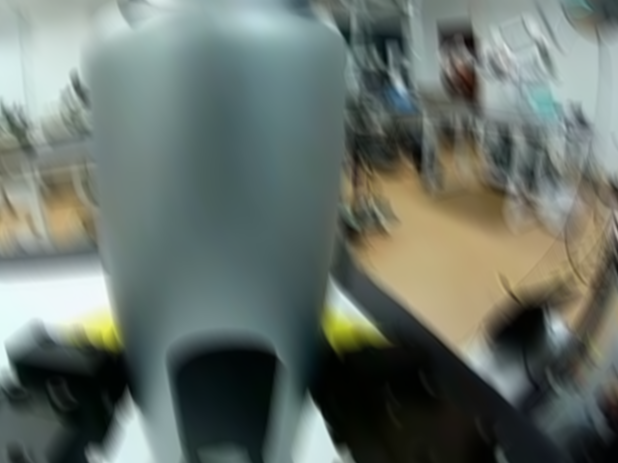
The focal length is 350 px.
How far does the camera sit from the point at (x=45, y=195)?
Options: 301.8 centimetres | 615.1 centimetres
301.8 centimetres
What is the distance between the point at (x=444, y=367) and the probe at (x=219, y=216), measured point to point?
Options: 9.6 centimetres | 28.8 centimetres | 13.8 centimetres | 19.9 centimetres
28.8 centimetres
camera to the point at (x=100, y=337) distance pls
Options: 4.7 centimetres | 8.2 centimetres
8.2 centimetres
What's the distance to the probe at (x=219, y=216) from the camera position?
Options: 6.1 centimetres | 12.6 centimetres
6.1 centimetres
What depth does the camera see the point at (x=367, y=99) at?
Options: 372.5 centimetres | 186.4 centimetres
372.5 centimetres
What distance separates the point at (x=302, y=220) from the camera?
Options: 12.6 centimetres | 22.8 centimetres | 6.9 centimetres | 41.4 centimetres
6.9 centimetres
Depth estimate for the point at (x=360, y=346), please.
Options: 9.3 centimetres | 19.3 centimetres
9.3 centimetres
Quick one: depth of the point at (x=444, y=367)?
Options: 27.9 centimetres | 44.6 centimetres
27.9 centimetres
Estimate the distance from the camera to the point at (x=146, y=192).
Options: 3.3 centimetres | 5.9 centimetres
5.9 centimetres
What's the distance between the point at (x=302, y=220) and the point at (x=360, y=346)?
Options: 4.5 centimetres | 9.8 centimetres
4.5 centimetres
